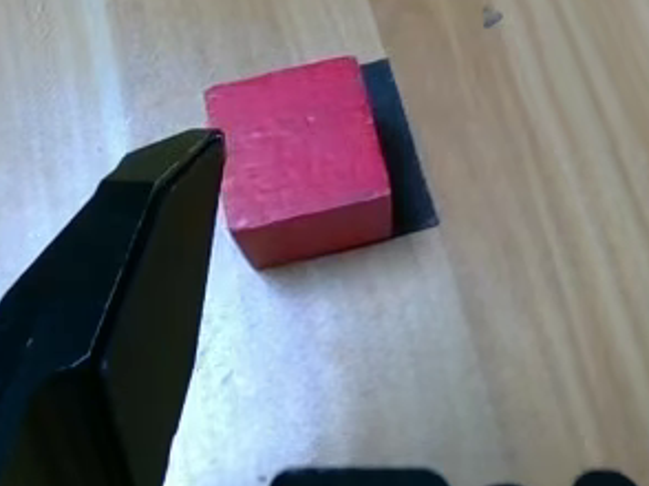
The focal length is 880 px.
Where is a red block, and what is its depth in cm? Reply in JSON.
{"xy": [303, 177], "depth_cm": 21.5}
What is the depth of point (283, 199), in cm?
21.3
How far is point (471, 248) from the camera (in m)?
0.244
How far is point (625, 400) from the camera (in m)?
0.225
